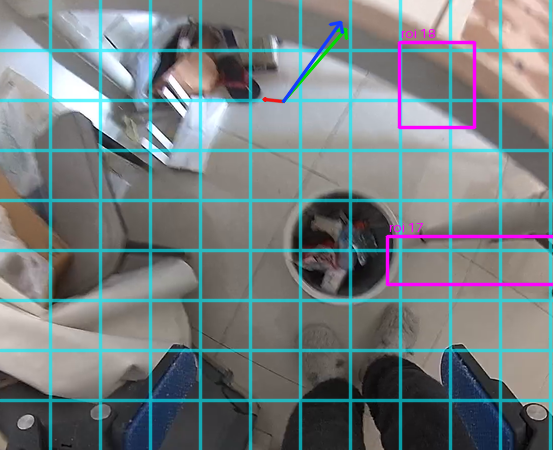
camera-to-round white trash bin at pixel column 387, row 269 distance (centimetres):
62.7
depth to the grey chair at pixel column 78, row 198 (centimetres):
51.6
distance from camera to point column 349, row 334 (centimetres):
84.3
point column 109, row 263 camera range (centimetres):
51.9
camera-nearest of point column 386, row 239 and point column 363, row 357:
point column 386, row 239
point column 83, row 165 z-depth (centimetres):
52.8
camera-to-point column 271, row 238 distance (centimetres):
91.2
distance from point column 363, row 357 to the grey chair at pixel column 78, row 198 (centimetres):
84.8
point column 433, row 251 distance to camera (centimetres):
85.4
